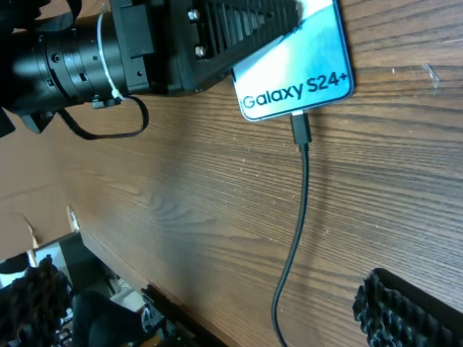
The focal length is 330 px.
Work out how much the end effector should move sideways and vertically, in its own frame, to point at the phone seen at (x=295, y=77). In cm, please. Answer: 5 right; 3 up
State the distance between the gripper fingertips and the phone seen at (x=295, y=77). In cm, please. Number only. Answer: 17
